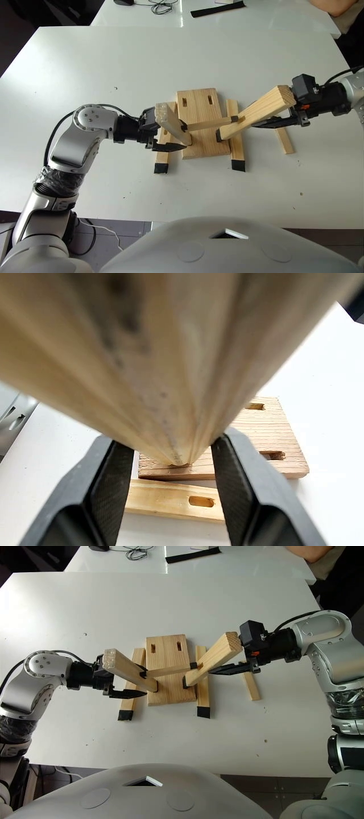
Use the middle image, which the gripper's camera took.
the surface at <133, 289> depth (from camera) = 32 mm
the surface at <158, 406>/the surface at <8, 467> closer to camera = the surface at <158, 406>
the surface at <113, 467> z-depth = 67 mm
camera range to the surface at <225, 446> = 72 mm
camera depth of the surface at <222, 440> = 74 mm
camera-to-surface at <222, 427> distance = 68 mm
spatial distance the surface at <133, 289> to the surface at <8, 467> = 303 mm
